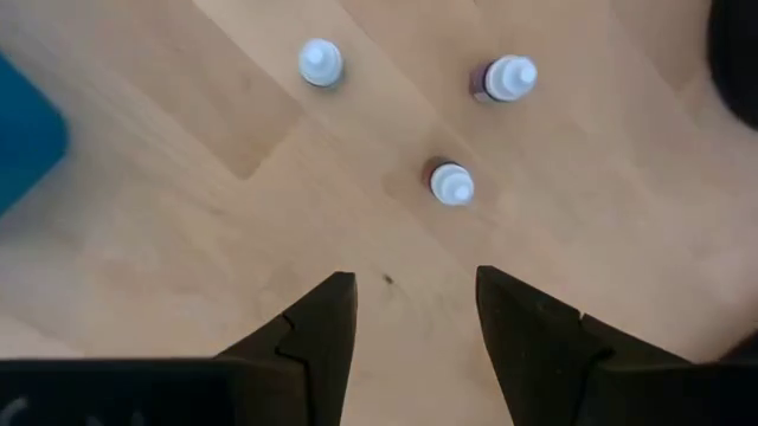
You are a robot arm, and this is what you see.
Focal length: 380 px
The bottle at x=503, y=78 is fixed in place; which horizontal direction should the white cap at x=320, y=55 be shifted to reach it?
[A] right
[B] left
A
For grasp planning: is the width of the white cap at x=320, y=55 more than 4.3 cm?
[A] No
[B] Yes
A
